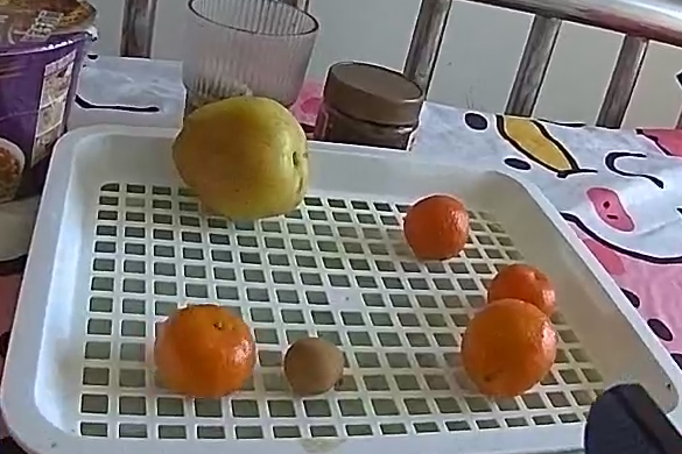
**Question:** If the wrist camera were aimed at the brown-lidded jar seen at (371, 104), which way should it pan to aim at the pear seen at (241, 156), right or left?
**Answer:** Left.

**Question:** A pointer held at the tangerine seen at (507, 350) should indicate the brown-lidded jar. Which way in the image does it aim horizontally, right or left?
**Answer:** Left.

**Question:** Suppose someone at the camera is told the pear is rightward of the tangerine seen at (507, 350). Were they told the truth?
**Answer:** No.

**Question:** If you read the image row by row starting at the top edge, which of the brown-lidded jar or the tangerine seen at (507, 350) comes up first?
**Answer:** The brown-lidded jar.

